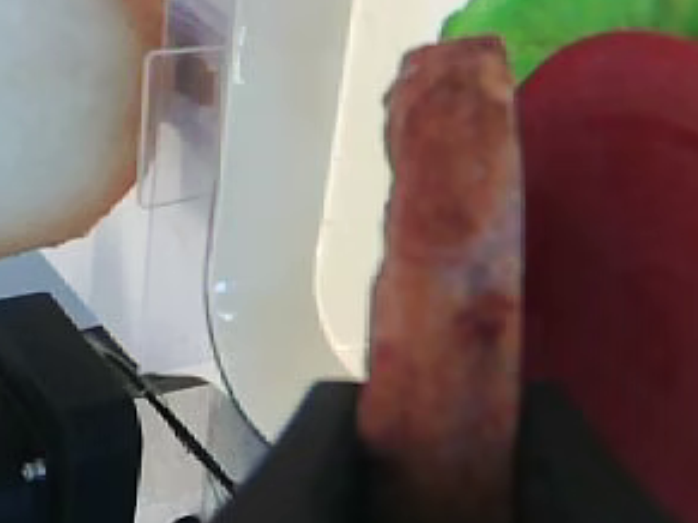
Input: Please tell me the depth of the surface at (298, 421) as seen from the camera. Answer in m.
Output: 0.108m.
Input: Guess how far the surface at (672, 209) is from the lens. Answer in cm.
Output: 15.2cm.
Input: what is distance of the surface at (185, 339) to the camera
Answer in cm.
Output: 34.9cm.
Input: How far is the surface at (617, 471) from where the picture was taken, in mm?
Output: 97mm.
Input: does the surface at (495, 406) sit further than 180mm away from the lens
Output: No.
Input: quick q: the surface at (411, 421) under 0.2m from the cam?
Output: Yes.
